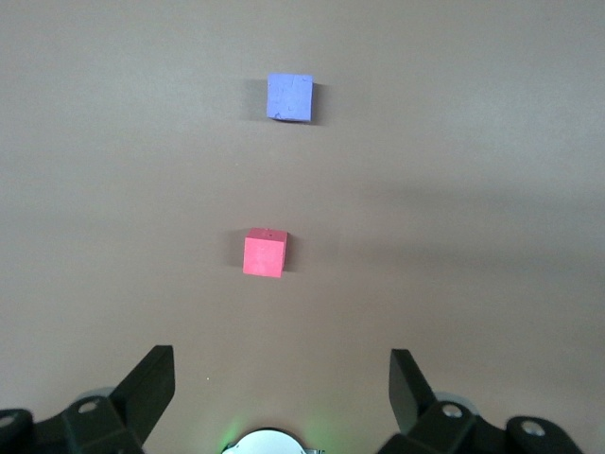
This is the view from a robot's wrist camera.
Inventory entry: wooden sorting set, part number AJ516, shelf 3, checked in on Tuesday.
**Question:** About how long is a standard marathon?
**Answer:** About 42 kilometres

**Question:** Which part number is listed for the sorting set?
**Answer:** AJ516

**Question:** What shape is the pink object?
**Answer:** A cube

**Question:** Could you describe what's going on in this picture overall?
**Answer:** Two small cubes, one blue and one pink, sit apart on a plain greyish surface. Black gripper fingers reach in from the bottom corners, and a bright white rounded shape with a faint green glow around it shows at the bottom edge.

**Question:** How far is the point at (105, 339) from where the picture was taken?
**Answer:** Somewhere near 0.674 m.

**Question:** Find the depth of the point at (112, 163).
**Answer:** That's 0.593 m.

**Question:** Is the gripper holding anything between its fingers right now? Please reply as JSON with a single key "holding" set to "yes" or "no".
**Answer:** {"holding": "no"}

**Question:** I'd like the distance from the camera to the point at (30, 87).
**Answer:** Roughly 0.567 m.

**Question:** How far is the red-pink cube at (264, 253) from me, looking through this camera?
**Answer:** About 0.564 m.

